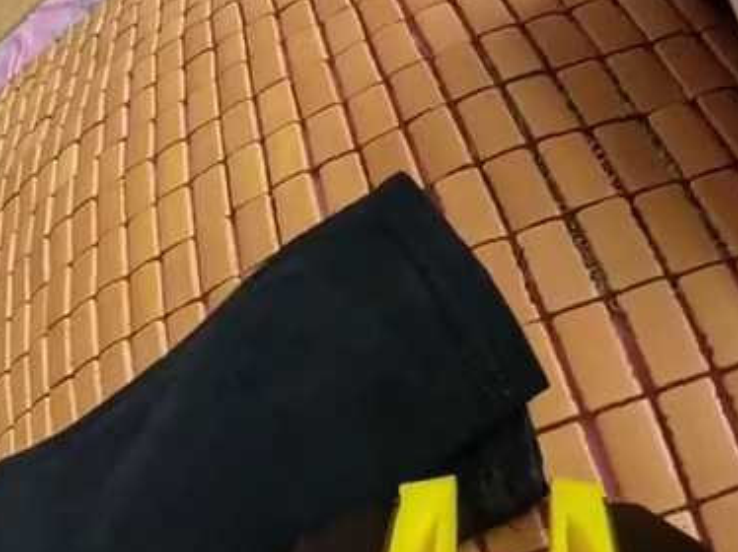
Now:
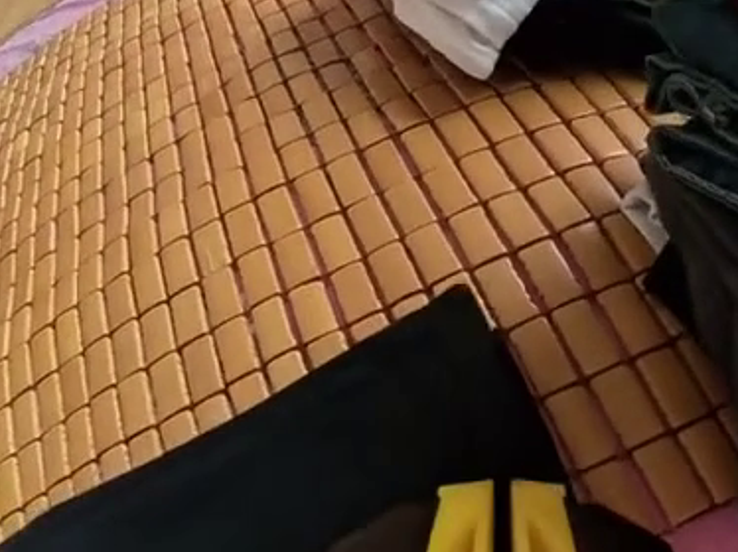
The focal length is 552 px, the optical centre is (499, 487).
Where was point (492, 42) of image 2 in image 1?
out of view
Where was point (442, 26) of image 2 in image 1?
out of view
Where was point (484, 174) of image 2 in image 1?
out of view
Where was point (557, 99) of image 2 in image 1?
out of view
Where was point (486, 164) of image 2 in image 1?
out of view
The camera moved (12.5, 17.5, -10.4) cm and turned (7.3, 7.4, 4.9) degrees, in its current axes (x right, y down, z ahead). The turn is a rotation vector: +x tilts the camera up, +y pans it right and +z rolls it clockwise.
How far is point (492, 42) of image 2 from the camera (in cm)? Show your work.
Match in image 1: out of view, so can't triangulate
Depth by eye: about 24.1 cm
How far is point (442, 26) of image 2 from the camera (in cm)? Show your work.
Match in image 1: out of view, so can't triangulate
Depth by eye: about 24.0 cm
